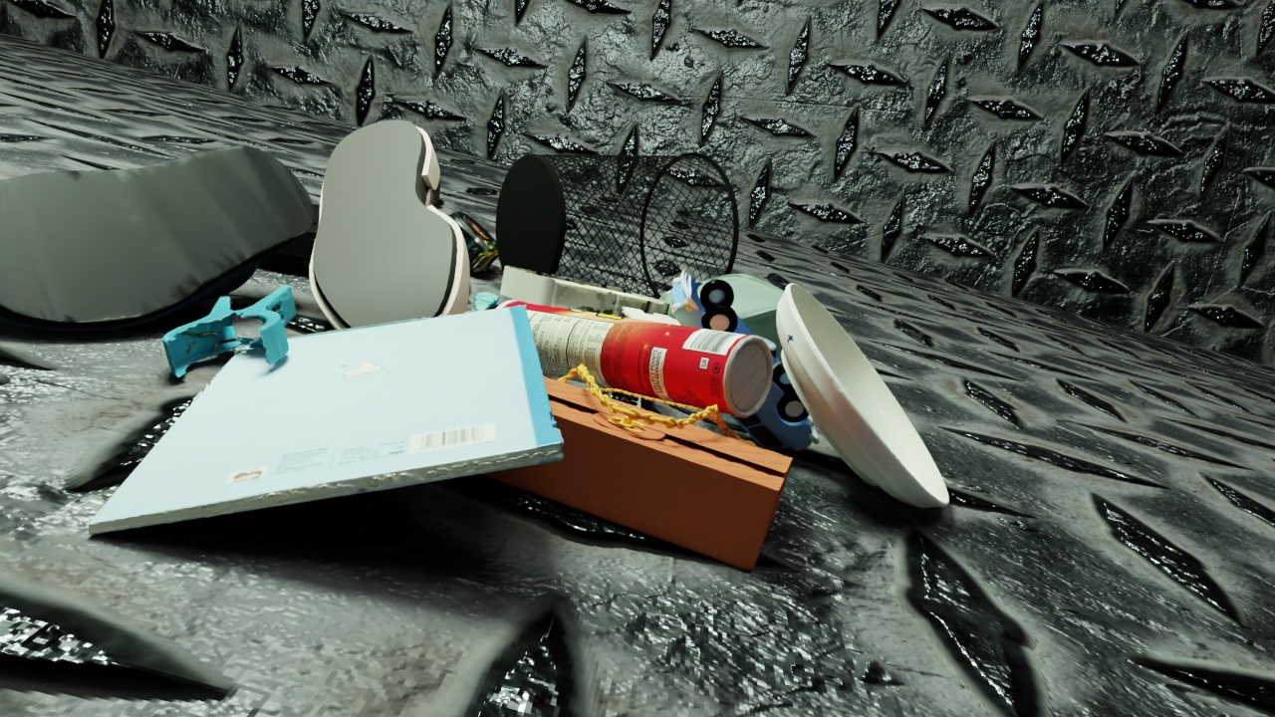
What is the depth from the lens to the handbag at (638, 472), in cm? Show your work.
Opposite edges: (490, 474), (752, 568)
Actual span across the view ≈ 15.7 cm
Span in pixels = sqrt((752 - 490)^2 + (568 - 474)^2) = 278 px
Focal length ≈ 910 px
Depth = focal length * actual span / span in pixels = 910 * 15.7 / 278 = 51.4 cm
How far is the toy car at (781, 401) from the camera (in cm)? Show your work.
Opposite edges: (684, 269), (792, 449)
Actual span across the view ≈ 14.8 cm
Span in pixels = sqrt((792 - 684)^2 + (449 - 269)^2) = 210 px
Depth = focal length * actual span / span in pixels = 910 * 14.8 / 210 = 64.1 cm
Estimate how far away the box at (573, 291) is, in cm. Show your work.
Opposite edges: (502, 277), (667, 312)
Actual span across the view ≈ 15.4 cm
Span in pixels = sqrt((667 - 502)^2 + (312 - 277)^2) = 169 px
Depth = focal length * actual span / span in pixels = 910 * 15.4 / 169 = 82.9 cm
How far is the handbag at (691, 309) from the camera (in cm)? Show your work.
Opposite edges: (662, 294), (775, 332)
Actual span across the view ≈ 11.6 cm
Span in pixels = sqrt((775 - 662)^2 + (332 - 294)^2) = 119 px
Depth = focal length * actual span / span in pixels = 910 * 11.6 / 119 = 88.7 cm
